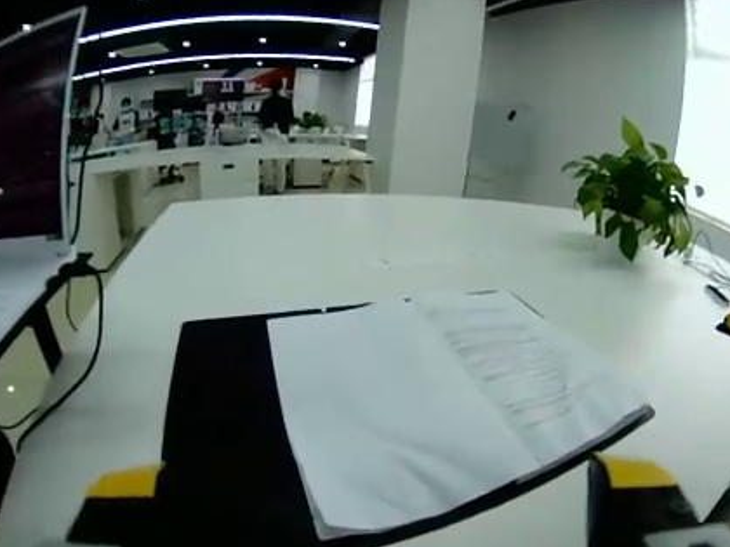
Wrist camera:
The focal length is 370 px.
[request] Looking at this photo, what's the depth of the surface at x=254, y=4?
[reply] ~384 cm
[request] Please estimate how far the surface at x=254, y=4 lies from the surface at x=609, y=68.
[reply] ~436 cm
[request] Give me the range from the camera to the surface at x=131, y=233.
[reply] ~287 cm
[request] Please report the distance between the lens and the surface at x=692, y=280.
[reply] ~77 cm
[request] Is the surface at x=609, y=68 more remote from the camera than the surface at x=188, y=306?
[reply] Yep
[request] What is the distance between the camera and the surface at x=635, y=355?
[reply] ~41 cm
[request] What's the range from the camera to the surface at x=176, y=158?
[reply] ~226 cm
